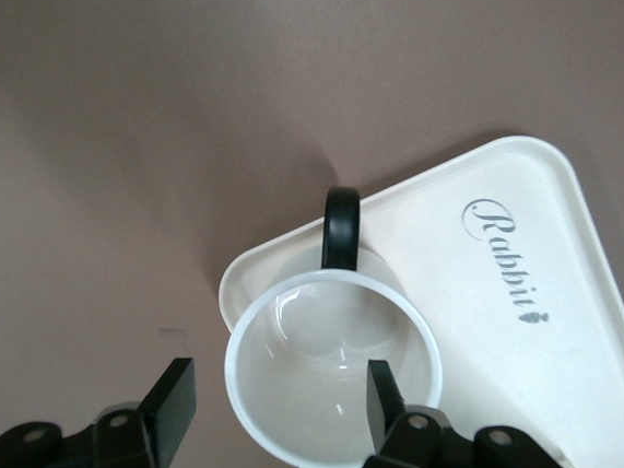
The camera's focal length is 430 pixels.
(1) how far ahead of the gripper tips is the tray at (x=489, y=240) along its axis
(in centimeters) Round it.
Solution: Approximately 9 cm.
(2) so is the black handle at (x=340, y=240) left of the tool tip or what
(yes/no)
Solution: No.
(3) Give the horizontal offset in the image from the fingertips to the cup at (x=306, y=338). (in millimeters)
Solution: Right by 10 mm.
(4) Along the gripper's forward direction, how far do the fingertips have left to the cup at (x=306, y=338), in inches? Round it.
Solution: Approximately 4 in.
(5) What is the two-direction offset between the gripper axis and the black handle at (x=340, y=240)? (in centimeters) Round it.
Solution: Right by 3 cm, up by 6 cm.
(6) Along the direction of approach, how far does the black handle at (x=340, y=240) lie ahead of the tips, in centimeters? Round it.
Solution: Approximately 3 cm.
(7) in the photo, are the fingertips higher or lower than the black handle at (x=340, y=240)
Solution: Lower.
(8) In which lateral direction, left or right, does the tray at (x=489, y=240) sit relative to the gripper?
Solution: Right.
